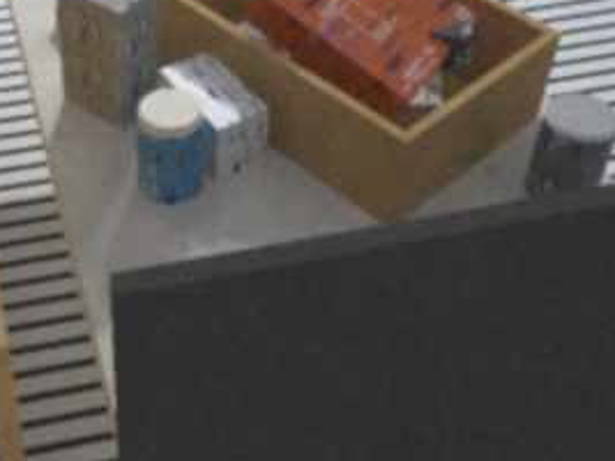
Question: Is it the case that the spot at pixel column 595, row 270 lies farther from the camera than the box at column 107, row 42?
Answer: no

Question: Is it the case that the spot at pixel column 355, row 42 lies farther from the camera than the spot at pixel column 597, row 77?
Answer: no

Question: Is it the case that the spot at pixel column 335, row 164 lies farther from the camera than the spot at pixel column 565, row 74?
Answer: no

